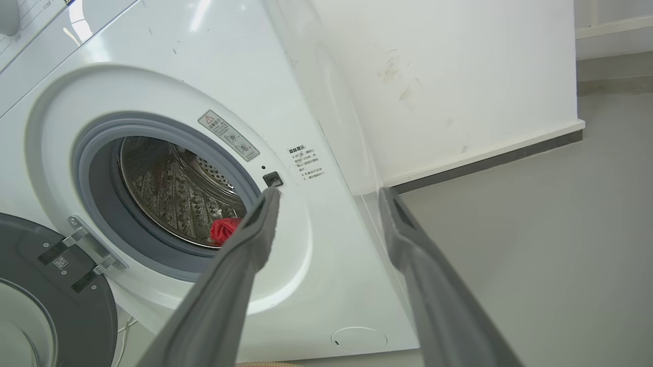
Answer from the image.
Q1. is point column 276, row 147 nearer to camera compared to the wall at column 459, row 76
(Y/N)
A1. Y

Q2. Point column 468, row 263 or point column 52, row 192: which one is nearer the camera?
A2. Point column 52, row 192

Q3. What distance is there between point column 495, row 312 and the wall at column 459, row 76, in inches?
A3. 26.3 inches

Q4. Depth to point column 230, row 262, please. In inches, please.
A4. 2.9 inches

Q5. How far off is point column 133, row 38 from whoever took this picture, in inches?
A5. 10.4 inches

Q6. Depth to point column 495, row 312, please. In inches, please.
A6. 20.8 inches

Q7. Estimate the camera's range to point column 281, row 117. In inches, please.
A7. 11.4 inches

